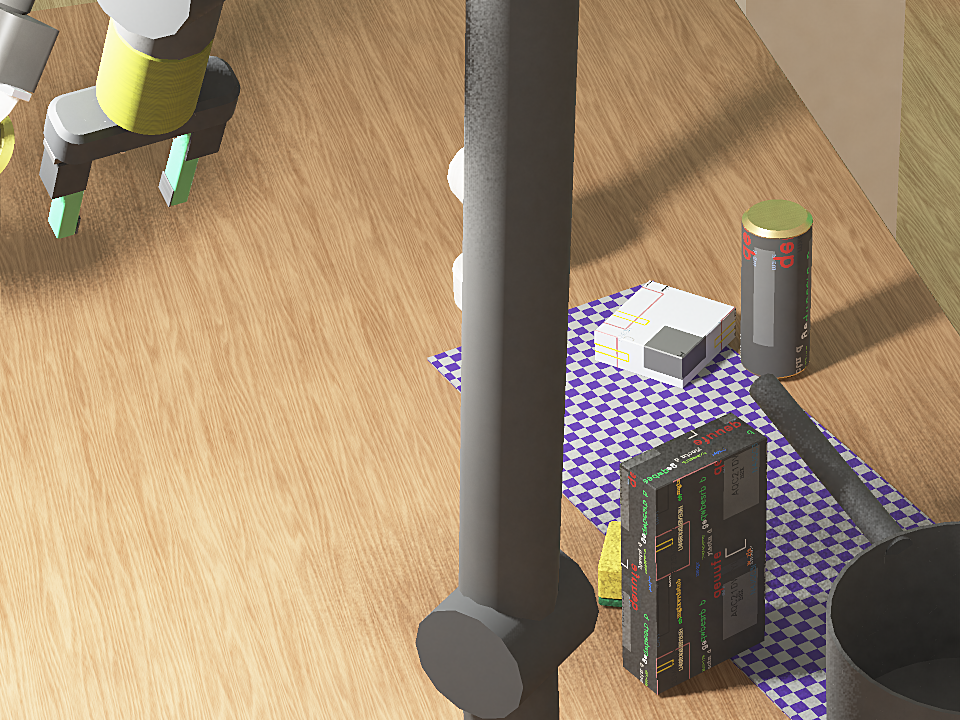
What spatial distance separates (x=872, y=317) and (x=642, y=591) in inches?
19.44

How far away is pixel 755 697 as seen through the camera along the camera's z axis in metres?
2.17

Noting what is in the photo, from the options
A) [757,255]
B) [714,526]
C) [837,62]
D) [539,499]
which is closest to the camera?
[539,499]

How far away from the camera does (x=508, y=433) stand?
187.4 cm

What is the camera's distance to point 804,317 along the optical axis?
2.45 m

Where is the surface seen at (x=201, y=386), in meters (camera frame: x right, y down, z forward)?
(-0.215, 0.021, 2.504)

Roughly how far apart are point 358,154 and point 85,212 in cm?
24.2

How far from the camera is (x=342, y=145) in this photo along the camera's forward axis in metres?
2.80

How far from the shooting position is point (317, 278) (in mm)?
2627

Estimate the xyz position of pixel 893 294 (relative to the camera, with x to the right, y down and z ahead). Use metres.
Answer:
(0.329, -0.052, 2.575)

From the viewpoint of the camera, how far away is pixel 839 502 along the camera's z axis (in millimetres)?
2159

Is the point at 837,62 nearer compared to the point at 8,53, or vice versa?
the point at 8,53

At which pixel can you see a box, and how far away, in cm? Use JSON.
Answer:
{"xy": [665, 334], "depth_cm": 248.3}

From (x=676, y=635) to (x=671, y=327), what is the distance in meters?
0.40

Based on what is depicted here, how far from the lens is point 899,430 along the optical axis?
2.42 meters

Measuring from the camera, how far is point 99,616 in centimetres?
227.1

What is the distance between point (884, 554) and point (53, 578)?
0.60 m

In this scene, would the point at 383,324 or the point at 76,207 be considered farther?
the point at 383,324
